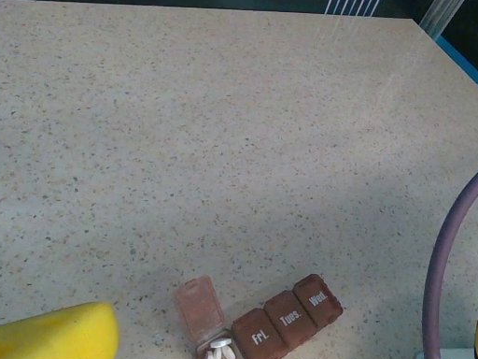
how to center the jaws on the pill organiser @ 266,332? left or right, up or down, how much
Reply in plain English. The offset is 20 millimetres to the left and 134 millimetres down.
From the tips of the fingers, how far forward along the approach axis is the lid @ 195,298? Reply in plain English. That'd be 114 millimetres.
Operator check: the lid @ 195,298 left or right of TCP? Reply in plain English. From what I can see, left.
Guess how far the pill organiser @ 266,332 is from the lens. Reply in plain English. Roughly 258 millimetres.
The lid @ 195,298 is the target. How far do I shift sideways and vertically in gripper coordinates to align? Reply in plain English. To center the lid @ 195,298 on the tool axis, the gripper moves 67 millimetres to the left and 101 millimetres down.
